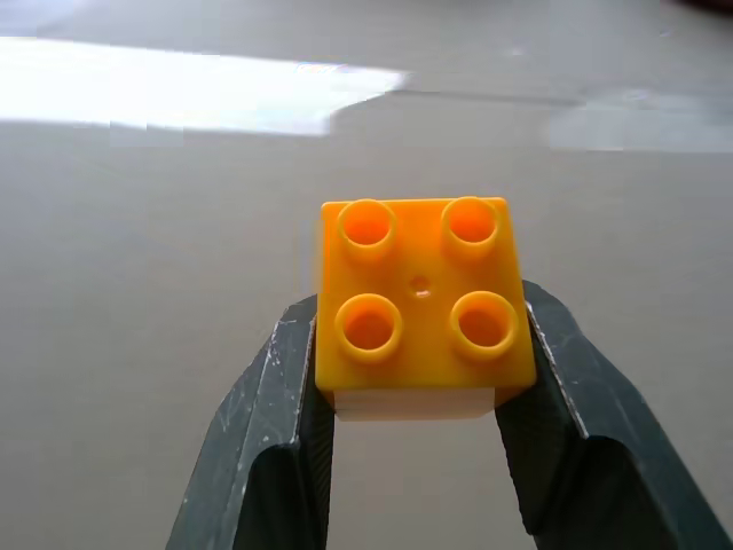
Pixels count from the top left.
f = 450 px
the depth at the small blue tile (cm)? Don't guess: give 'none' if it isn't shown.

none

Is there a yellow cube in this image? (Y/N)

Y.

